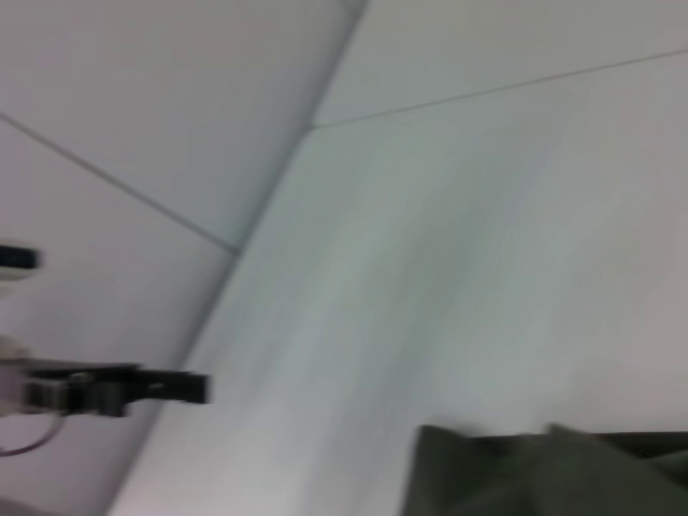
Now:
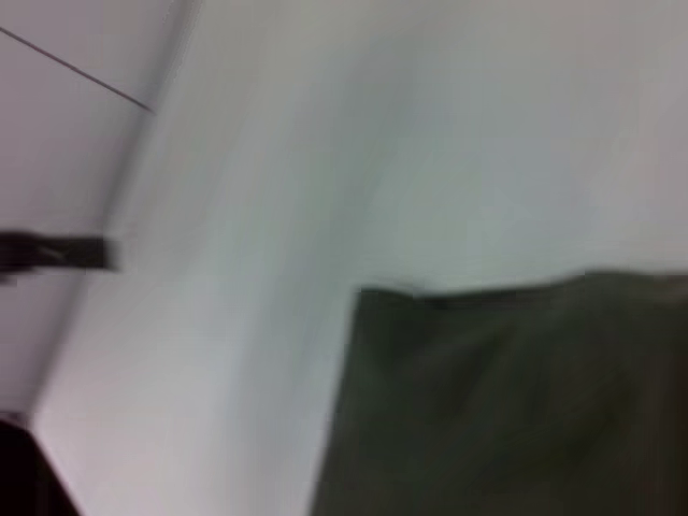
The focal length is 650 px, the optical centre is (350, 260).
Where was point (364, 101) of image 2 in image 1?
[404, 245]
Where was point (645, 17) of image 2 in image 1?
[654, 189]
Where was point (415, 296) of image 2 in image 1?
[445, 431]
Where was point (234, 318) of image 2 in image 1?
[273, 443]
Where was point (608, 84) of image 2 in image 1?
[623, 246]
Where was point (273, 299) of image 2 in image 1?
[311, 425]
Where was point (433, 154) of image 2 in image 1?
[465, 297]
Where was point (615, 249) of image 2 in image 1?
[631, 399]
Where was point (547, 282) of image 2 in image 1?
[569, 426]
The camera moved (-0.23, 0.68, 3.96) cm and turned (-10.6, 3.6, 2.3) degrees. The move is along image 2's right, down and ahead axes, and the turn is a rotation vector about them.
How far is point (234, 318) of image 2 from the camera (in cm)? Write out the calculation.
In image 1: (273, 443)
Lens distortion: small
Without the rotation = (273, 443) rotated by (10.6, -3.6, -2.3) degrees = (239, 323)
Parallax in x = 239 − 234 = 5 px, too small to triangulate
Estimated depth ≈ 54.9 cm
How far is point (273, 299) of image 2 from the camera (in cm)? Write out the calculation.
In image 1: (311, 425)
Lens distortion: small
Without the rotation = (311, 425) rotated by (10.6, -3.6, -2.3) degrees = (276, 304)
Parallax in y = 304 − 299 = 5 px, too small to triangulate
Estimated depth ≈ 51.6 cm
